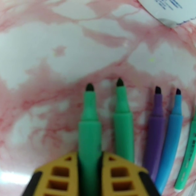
(1) What distance is the table at (19, 58) from the camera at?
Solution: 0.09 m.
(2) I want to know how far the green pen at (89, 125) is from the spot at pixel (39, 164).
Solution: 0.06 m.
(3) Range to the spot at pixel (64, 58)?
Solution: 0.10 m.
(4) What distance is the green pen at (89, 125) from the camera at?
Solution: 0.08 m.
(5) Distance from the table at (19, 58) to the spot at pixel (64, 58)?
Solution: 0.04 m.
